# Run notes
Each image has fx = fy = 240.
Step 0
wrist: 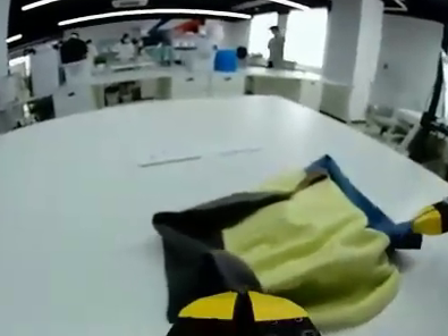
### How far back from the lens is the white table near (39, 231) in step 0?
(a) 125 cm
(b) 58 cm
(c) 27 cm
(c)

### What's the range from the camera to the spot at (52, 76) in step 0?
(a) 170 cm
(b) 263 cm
(a)

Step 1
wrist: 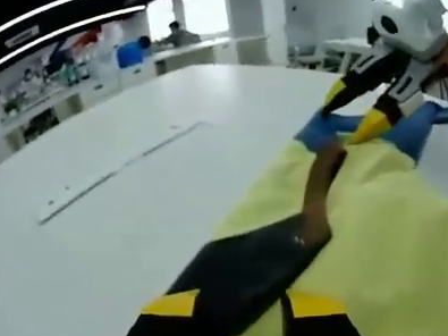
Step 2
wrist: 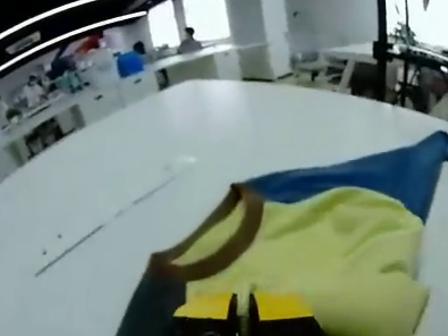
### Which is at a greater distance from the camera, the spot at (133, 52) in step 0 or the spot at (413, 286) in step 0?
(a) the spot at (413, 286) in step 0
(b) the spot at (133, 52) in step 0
(b)

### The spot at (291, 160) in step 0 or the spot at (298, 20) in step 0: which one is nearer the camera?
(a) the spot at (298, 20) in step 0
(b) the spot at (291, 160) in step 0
(b)

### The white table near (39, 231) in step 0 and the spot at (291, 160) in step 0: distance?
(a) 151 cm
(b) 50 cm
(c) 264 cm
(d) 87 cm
(b)

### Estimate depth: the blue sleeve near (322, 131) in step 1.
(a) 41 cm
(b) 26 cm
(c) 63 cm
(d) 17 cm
(b)

